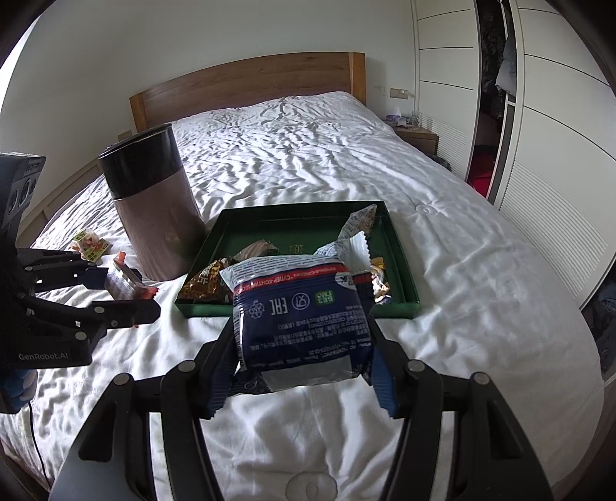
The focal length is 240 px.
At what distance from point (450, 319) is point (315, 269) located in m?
0.23

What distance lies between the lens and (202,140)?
1.02 m

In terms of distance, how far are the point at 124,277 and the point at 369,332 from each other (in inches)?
6.56

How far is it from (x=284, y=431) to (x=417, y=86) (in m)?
2.24

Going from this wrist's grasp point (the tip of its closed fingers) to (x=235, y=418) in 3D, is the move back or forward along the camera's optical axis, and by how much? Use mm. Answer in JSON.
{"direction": "forward", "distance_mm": 49}

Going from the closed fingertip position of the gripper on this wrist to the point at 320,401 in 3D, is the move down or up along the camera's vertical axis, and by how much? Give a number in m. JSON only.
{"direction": "down", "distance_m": 0.100}

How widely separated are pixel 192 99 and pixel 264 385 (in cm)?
193.6

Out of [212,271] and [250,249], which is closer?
[212,271]

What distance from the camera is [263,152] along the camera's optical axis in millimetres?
731

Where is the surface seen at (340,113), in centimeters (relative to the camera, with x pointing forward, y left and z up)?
(116.6, -22.9, 83.0)

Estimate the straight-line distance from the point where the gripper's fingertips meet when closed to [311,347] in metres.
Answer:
0.04

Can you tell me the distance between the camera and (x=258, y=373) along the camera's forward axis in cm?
8.8

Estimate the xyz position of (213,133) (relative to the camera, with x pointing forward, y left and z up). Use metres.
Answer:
(1.112, 0.477, 0.683)

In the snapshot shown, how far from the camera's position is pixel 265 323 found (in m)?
0.09

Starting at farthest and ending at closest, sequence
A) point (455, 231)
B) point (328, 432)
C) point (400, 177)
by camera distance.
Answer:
point (400, 177)
point (455, 231)
point (328, 432)

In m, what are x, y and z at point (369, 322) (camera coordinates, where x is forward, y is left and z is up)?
(0.103, -0.032, -0.030)

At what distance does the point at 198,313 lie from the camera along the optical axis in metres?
0.27

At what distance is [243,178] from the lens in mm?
567

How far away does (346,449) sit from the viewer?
6.29 inches

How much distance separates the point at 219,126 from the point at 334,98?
2.399 feet

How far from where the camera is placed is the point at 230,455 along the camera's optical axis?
14.7 centimetres

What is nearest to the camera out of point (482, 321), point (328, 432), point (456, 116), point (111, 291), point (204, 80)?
point (111, 291)

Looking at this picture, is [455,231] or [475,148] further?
[475,148]

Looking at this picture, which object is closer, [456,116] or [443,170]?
[443,170]

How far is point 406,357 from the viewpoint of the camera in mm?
80

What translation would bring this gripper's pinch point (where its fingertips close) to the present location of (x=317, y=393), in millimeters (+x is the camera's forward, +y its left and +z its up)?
(72, -15, -94)

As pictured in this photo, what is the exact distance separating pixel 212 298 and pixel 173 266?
129mm
